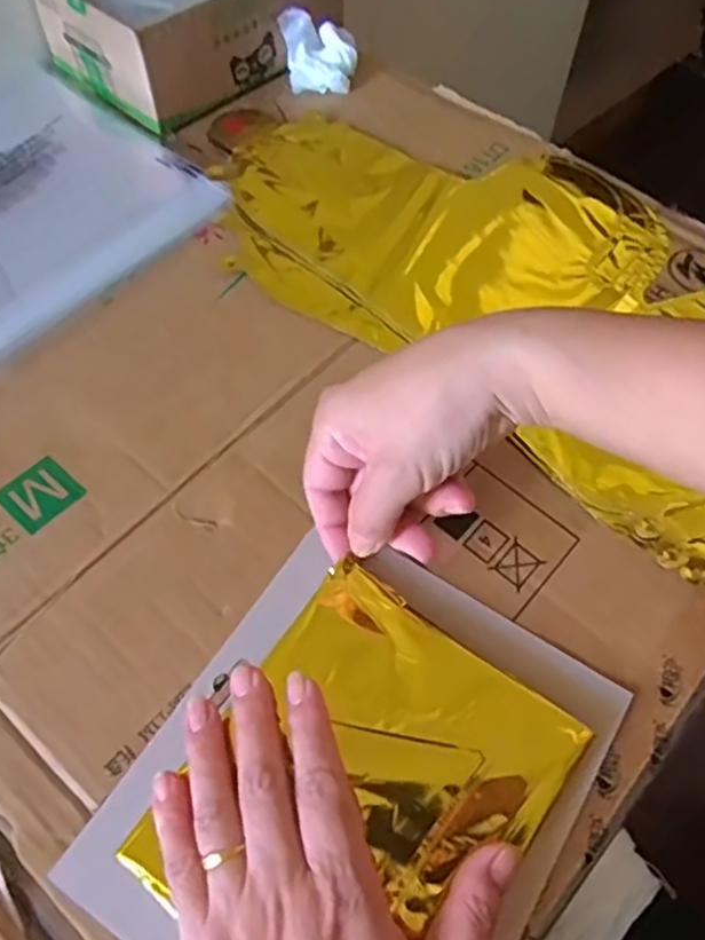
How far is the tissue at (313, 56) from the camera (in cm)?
54.0
